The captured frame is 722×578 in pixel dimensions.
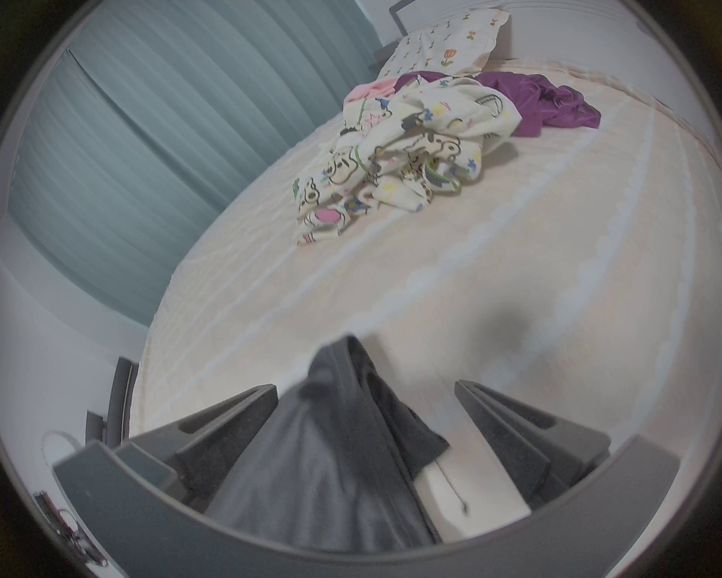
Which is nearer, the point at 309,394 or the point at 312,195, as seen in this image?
the point at 309,394

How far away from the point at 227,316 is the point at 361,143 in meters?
0.281

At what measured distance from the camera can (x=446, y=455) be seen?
0.076 metres

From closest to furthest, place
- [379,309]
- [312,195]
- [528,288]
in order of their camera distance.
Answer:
[528,288], [379,309], [312,195]

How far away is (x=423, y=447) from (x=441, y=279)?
4.00 inches

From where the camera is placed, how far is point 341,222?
19.9 centimetres

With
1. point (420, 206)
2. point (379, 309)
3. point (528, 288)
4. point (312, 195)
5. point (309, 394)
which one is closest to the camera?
point (528, 288)

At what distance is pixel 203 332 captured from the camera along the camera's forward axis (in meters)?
0.278

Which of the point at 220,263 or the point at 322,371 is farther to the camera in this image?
the point at 220,263

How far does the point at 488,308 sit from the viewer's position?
0.339 ft

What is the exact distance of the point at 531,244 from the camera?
10.5 centimetres

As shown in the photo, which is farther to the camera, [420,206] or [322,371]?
[420,206]

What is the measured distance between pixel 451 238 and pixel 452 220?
1.9 centimetres

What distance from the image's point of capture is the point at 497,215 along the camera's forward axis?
0.128 m

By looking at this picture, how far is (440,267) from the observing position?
132 millimetres

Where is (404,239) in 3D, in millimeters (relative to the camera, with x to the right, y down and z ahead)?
(37, -43, 161)

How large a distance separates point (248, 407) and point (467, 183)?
0.755 feet

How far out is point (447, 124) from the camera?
0.386 feet

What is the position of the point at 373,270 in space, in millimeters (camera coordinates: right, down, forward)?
(11, -16, 160)

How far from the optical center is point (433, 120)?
11.9 cm

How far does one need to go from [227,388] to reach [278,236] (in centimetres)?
22.5

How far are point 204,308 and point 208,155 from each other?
127.3 cm

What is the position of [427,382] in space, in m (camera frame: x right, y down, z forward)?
(0.038, 0.052, 0.101)
